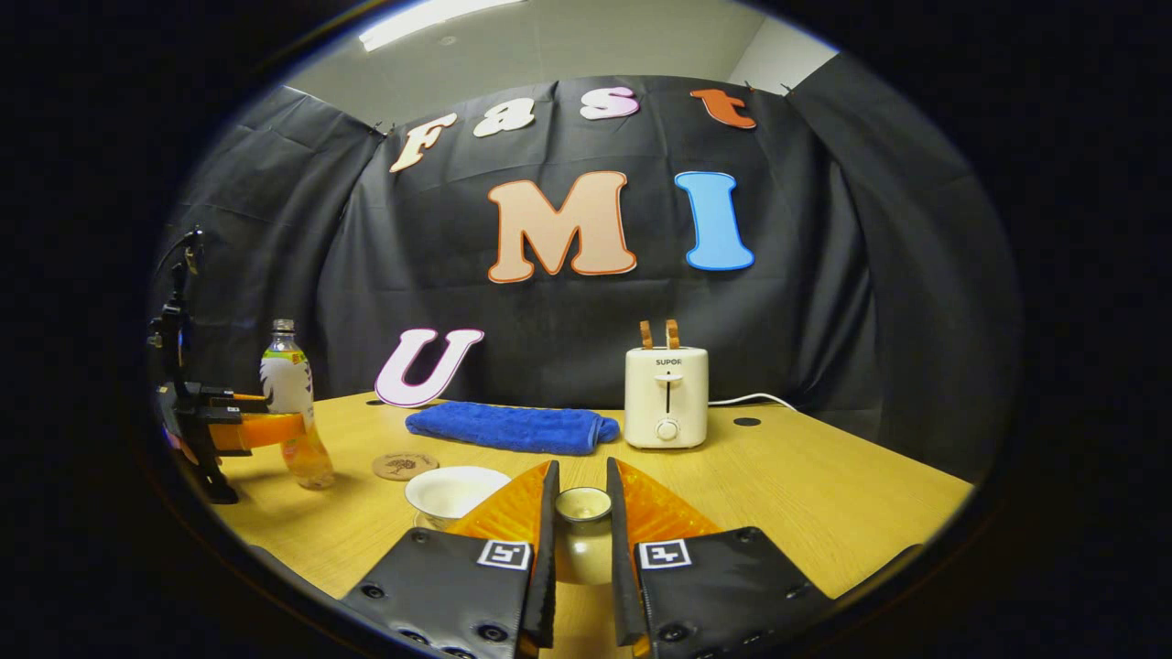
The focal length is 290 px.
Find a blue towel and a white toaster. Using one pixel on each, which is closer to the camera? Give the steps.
Blue towel: at (514, 427), depth: about 48.0 cm
White toaster: at (667, 396), depth: about 42.0 cm
Compare the depths: 42.0 < 48.0
Answer: white toaster
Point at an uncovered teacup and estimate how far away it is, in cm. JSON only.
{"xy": [455, 492], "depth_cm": 20.2}
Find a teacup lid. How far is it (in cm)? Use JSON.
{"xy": [582, 536], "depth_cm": 8.0}
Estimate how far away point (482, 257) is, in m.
0.808
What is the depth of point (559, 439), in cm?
44.3
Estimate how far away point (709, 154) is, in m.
0.644
